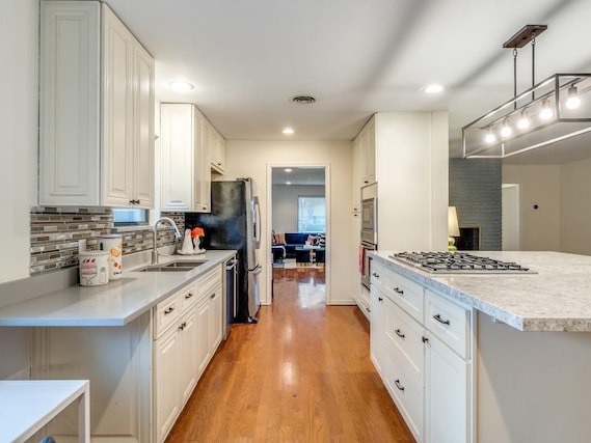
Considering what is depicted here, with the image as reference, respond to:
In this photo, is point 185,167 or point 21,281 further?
point 185,167

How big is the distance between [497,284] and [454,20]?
4.82ft

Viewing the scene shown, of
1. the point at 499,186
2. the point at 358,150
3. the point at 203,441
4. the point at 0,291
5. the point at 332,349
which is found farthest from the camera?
the point at 499,186

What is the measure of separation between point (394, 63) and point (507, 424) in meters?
2.20

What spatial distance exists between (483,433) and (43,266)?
2056 millimetres

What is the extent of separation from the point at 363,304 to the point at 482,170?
3.76 metres

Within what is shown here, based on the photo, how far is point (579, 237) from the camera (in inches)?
259

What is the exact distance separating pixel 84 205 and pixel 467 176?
6.06m

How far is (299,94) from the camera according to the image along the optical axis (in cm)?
294

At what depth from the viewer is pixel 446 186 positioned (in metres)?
3.44

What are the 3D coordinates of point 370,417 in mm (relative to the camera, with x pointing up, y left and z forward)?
(-1211, -461, 2039)

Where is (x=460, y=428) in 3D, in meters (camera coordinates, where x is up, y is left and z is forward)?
(-0.79, -0.63, 1.25)

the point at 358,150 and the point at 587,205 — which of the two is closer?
the point at 358,150

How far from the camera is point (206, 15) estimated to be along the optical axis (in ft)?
5.96

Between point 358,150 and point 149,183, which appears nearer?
point 149,183

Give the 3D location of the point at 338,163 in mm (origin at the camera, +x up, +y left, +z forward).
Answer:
(826, -605, 4695)

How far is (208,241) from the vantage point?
12.7ft

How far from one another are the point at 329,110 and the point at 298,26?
149 cm

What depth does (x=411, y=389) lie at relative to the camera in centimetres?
178

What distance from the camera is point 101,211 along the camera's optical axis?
2145mm

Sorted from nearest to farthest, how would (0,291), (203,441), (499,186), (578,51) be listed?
(0,291) → (203,441) → (578,51) → (499,186)

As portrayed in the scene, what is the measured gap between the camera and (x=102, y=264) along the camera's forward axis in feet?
6.16

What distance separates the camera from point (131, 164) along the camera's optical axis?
2.00 m
